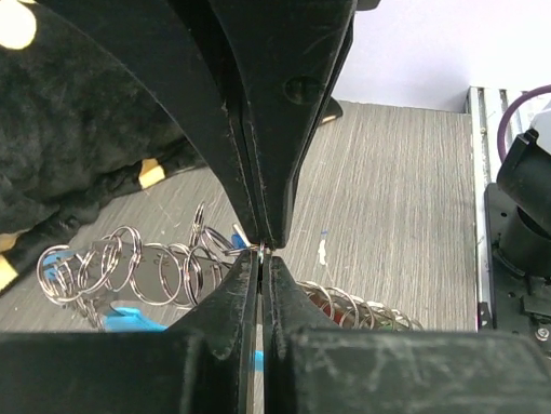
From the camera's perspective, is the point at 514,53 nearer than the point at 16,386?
No

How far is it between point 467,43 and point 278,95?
24.09 inches

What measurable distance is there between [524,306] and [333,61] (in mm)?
385

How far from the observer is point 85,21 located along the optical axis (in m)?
0.068

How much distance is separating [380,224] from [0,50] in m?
0.405

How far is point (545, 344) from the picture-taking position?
0.358m

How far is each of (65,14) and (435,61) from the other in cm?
64.7

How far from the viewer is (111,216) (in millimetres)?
497

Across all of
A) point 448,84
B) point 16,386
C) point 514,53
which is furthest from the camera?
point 448,84

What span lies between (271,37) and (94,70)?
0.401 m

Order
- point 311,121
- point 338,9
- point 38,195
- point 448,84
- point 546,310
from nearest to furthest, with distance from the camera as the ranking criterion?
point 338,9, point 311,121, point 546,310, point 38,195, point 448,84

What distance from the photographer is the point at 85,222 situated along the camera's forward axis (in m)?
0.485

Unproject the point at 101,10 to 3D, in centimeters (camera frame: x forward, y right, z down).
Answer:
(6.4, -2.7, -3.0)

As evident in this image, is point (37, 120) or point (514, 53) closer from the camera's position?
point (37, 120)

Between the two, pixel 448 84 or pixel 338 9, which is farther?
pixel 448 84

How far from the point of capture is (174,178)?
0.536 meters

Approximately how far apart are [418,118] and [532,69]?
0.178 meters

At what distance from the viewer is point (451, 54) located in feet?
2.015

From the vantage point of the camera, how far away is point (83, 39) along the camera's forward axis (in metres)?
0.403

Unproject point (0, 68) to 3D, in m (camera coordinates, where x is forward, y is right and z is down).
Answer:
(0.367, -0.244, -0.123)

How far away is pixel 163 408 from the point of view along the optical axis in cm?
3.0

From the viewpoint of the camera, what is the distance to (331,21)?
65mm

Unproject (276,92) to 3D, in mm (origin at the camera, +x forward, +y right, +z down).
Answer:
(86, 0, -23)
